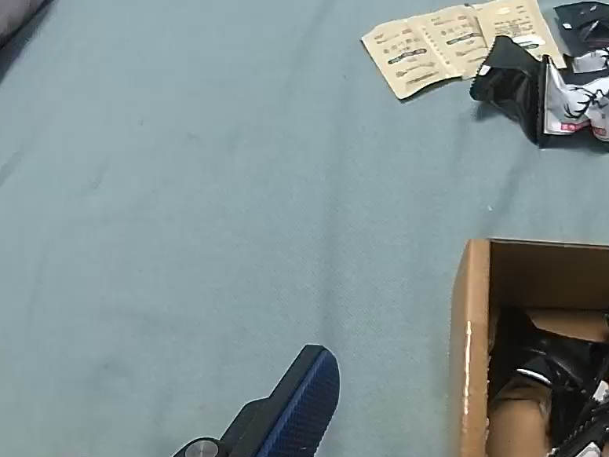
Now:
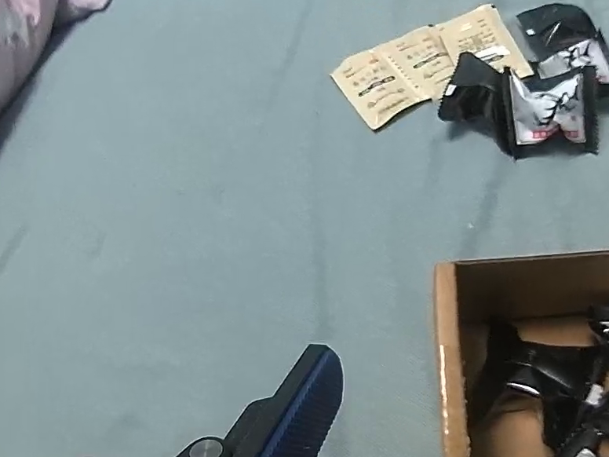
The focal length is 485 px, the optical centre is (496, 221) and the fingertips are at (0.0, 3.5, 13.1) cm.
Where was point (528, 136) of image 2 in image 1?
[556, 127]
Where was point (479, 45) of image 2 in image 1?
[516, 30]
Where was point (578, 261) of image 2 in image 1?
[606, 254]
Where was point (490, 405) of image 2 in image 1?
[497, 391]
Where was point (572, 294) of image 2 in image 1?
[594, 289]
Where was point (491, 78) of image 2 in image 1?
[527, 64]
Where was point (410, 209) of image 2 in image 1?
[431, 184]
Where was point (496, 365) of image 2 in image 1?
[507, 351]
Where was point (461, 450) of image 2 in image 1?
[479, 432]
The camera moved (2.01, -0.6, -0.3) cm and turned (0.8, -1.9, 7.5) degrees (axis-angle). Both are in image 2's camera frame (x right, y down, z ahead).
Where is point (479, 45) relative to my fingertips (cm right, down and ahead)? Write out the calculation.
Match in image 1: (516, 30)
Lens distortion: small
Without the rotation = (516, 30) rotated by (-0.8, 1.9, -7.5) degrees = (507, 36)
Disparity in x = 507 - 479 = 28 px
Pixels from centre = 507 - 496 = 11 px
Depth = (focal length × move right - pixels from centre × move ahead) / disparity = (485 × 2.01 - 11 × (-0.3)) / 28 = (974.85 - (-3.3)) / 28 = 978.15 / 28 = 34.9 cm
Right of the camera ≈ -1.2 cm
Down from the camera ≈ -13.3 cm
From the fingertips = (right, down, depth) - fingertips = (-1.2, -13.3, 34.9) - (0.0, 3.5, 13.1) = (-1.2, -16.8, 21.8) cm
Would closing now pinch that exact spot? no
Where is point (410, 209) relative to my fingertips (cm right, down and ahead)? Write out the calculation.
Match in image 1: (431, 184)
Lens distortion: small
Without the rotation = (431, 184) rotated by (-0.8, 1.9, -7.5) degrees = (444, 199)
Disparity in x = 444 - 410 = 34 px
Pixels from centre = 444 - 496 = -52 px
Depth = (focal length × move right - pixels from centre × move ahead) / disparity = (485 × 2.01 - (-52) × (-0.3)) / 34 = (974.85 - 15.6) / 34 = 959.25 / 34 = 28.2 cm
Right of the camera = (x - centre x) × depth / focal length = (410 - 496) × 28.2 / 485 = -5.0 cm
Down from the camera = (y - centre y) × depth / focal length = (209 - 221) × 28.2 / 485 = -0.7 cm
From the fingertips = (right, down, depth) - fingertips = (-5.0, -0.7, 28.2) - (0.0, 3.5, 13.1) = (-5.0, -4.2, 15.1) cm
Would closing now pinch that exact spot? no
